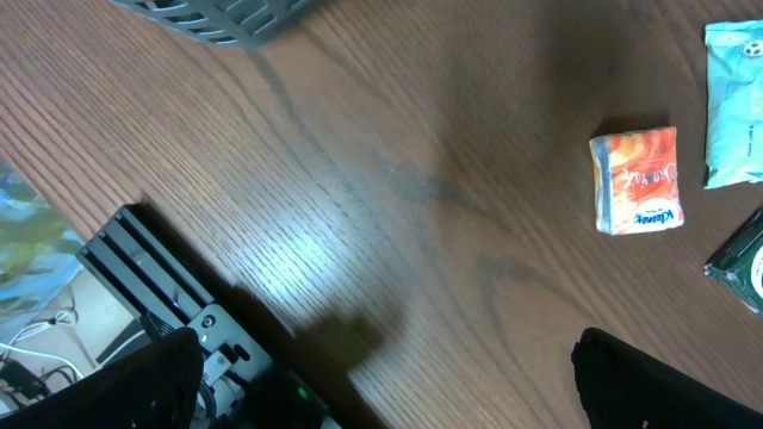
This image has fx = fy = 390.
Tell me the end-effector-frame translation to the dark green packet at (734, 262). Right: 263 mm, down: 86 mm and forward: 172 mm.
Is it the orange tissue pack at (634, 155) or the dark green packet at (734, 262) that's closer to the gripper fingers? The orange tissue pack.
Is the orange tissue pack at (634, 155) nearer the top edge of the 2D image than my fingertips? Yes.
